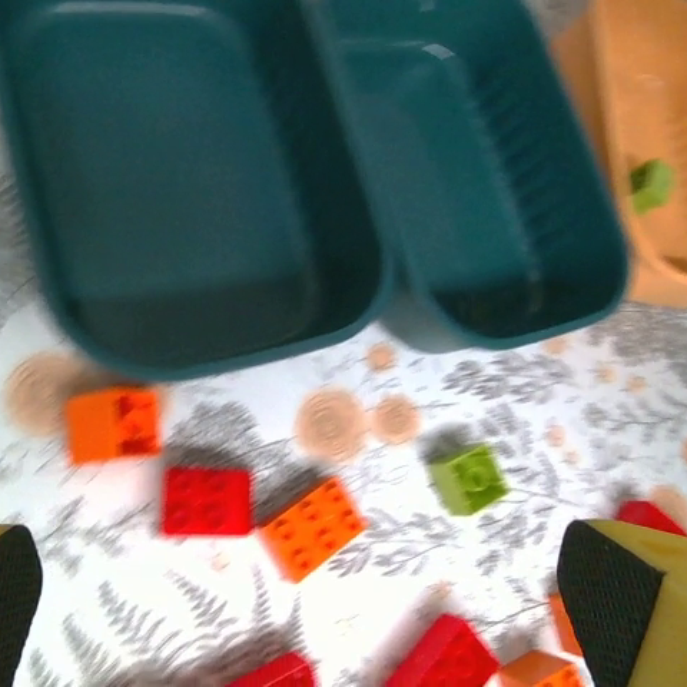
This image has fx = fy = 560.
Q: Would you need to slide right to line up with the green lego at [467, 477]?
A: Yes.
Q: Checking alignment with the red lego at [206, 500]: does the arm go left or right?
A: left
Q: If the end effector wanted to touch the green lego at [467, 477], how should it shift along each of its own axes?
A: Right: 9.9 centimetres, down: 13.2 centimetres, forward: 17.9 centimetres.
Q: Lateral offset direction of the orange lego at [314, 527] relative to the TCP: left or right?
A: right
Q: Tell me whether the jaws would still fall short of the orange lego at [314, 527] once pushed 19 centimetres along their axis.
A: No.
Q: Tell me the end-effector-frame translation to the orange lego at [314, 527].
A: Right: 1.1 centimetres, down: 13.0 centimetres, forward: 13.9 centimetres.
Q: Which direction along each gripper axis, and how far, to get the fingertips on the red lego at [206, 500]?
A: Left: 4.0 centimetres, down: 10.8 centimetres, forward: 13.4 centimetres.
